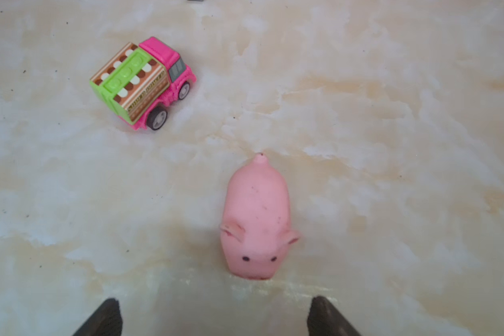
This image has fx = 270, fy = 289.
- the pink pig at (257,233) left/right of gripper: right
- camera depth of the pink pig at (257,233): 11cm
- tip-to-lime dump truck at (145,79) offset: left: 3cm, up: 6cm, forward: 7cm
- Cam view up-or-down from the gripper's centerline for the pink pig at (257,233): up
